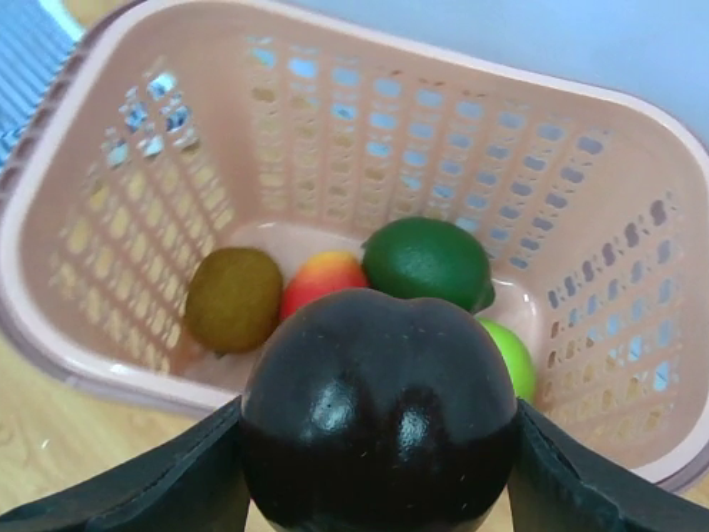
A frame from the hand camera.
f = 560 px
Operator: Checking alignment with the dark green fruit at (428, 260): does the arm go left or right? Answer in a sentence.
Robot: For alignment with the dark green fruit at (428, 260), the direction of travel is right.
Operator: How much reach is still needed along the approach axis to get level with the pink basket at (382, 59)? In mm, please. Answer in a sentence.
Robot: Ignoring sideways offset, the pink basket is ahead of the fingertips along the approach axis by 200 mm.
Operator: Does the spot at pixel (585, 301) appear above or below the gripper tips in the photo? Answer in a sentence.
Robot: In the photo, the spot at pixel (585, 301) is above the gripper tips.
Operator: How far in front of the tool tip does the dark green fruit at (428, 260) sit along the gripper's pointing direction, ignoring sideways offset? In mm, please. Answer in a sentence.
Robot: Ignoring sideways offset, the dark green fruit at (428, 260) is ahead of the fingertips along the approach axis by 180 mm.
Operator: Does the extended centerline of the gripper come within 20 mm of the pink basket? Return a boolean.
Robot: True
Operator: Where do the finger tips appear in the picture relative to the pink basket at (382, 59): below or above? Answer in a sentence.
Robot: In the picture, the finger tips are below the pink basket at (382, 59).
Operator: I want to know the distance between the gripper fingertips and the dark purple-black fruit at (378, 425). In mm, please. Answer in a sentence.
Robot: From the end effector fingertips to the dark purple-black fruit at (378, 425) it is 39 mm.
